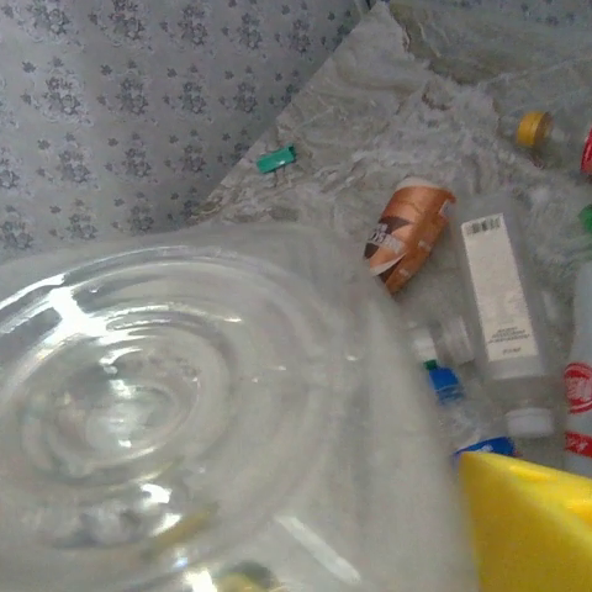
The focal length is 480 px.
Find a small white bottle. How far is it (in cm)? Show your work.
Location: (506, 315)
Edges: (479, 199), (532, 437)
Apparent size = √((532 - 479)² + (437 - 199)²) = 244 px
True size ≈ 20.2 cm
Distance from the camera = focal length · true size / apparent size = 480 · 20.2 / 244 = 39.7 cm
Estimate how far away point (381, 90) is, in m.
0.60
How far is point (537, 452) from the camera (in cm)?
37.6
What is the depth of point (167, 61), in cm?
60.4
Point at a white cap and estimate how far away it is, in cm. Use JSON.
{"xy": [528, 422], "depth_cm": 35.2}
